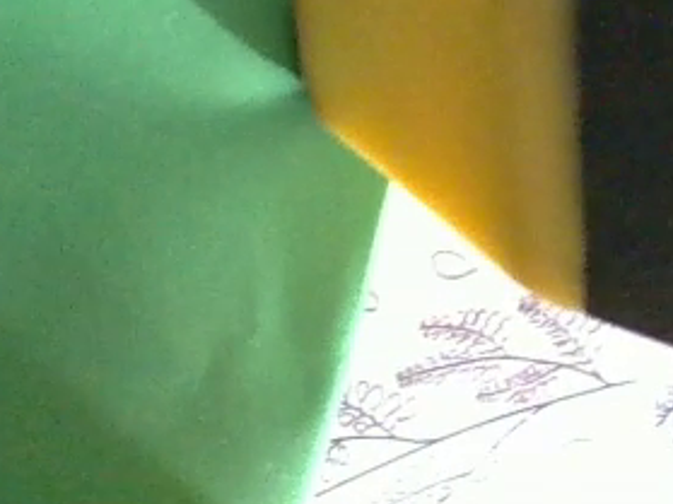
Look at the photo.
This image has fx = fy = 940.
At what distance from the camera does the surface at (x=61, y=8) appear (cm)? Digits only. 8.3
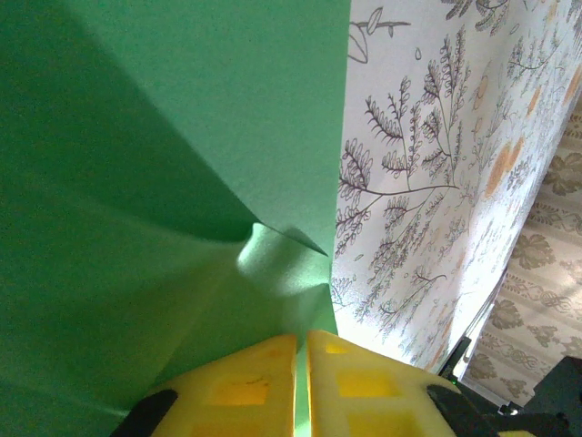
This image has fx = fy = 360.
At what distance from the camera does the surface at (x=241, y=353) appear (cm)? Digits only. 7.8
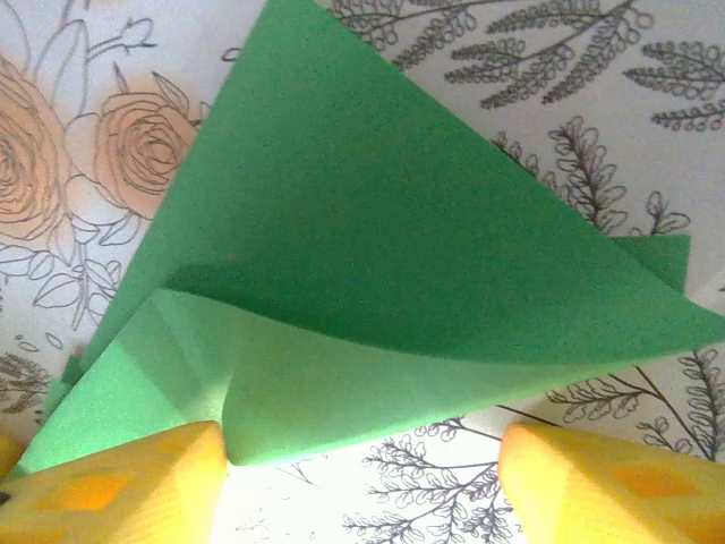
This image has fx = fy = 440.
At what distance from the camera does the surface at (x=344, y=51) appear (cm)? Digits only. 7.4
